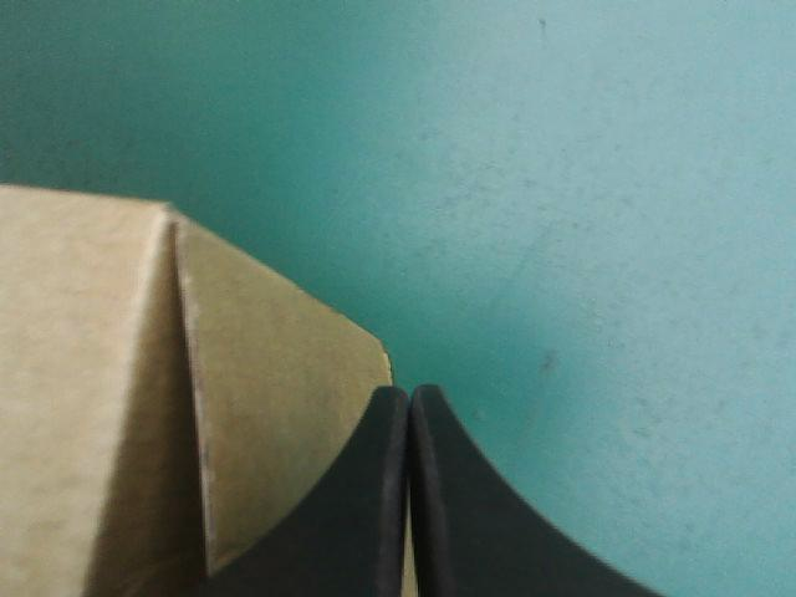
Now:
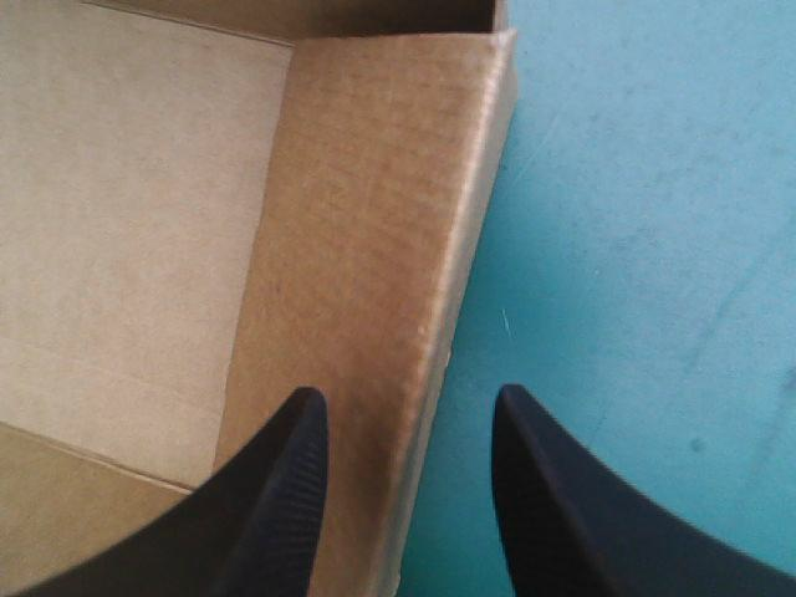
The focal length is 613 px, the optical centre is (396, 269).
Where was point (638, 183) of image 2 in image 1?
[428, 209]
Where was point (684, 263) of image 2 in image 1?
[460, 270]
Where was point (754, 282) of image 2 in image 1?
[509, 287]
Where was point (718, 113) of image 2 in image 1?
[483, 160]
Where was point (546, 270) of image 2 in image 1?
[359, 274]
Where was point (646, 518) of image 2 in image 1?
on the gripper
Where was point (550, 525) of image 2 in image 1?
on the gripper
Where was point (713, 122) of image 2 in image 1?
[480, 167]
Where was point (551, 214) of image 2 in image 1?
[365, 231]
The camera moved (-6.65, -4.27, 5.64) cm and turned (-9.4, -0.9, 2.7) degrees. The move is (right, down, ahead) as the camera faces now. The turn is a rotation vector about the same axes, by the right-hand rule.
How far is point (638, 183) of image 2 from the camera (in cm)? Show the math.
Same point in image 1: (428, 209)
Lens distortion: small
With the camera's turn undone = (428, 209) rotated by (9.4, 0.9, -2.7) degrees = (433, 103)
Disparity in x = 433 - 638 = -205 px
Pixels from centre = 433 - 396 = 37 px
Depth = (focal length * move right - pixels from centre * move ahead) / disparity = (613 * (-6.65) - 37 * 5.64) / (-205) = (-4076.45 - 208.68) / (-205) = -4285.13 / (-205) = 20.9 cm
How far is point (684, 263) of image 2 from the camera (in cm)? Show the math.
Same point in image 1: (460, 270)
Lens distortion: small
With the camera's turn undone = (460, 270) rotated by (9.4, 0.9, -2.7) degrees = (468, 165)
Disparity in x = 468 - 684 = -216 px
Pixels from centre = 468 - 396 = 72 px
Depth = (focal length * move right - pixels from centre * move ahead) / disparity = (613 * (-6.65) - 72 * 5.64) / (-216) = (-4076.45 - 406.08) / (-216) = -4482.53 / (-216) = 20.8 cm
